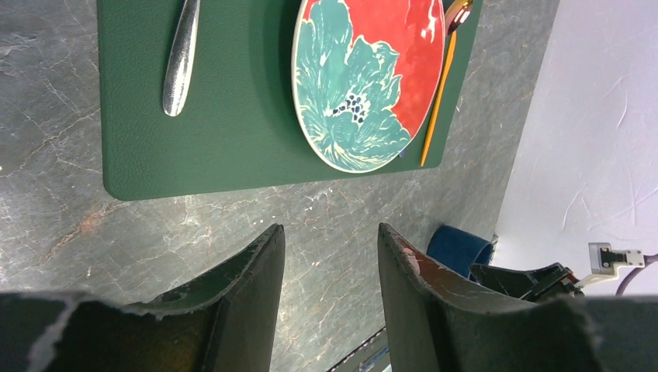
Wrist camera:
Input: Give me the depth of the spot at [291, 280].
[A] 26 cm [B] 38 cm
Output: [B]
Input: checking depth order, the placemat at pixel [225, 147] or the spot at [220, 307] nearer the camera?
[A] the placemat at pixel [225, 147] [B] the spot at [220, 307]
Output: [B]
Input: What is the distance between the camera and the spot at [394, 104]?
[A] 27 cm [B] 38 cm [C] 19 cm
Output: [B]
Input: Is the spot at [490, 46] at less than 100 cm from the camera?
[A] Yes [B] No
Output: [A]
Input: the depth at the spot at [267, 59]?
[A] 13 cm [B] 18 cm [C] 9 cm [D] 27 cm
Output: [D]
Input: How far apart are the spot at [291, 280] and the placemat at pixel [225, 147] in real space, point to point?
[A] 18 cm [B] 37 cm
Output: [A]
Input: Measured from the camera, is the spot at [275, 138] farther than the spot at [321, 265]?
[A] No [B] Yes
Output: [A]
